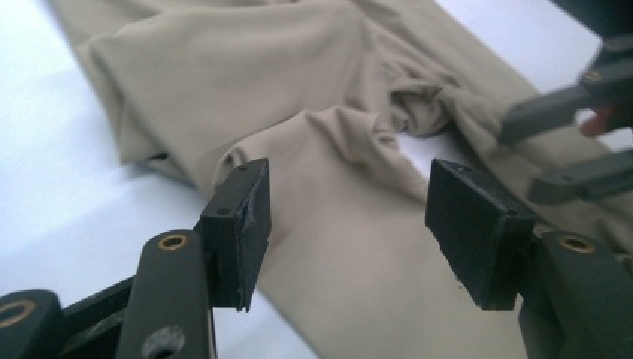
(1) Q: distance between the spot at pixel (241, 72) and the spot at pixel (424, 272) in millimeters? Answer in JSON.
Solution: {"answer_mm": 140}
(2) The spot at pixel (97, 132) is less than 400 mm from camera, true? Answer in JSON.
Solution: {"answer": true}
(3) the depth at the spot at pixel (306, 343) in millimeters? Answer in JSON.
Solution: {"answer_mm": 140}
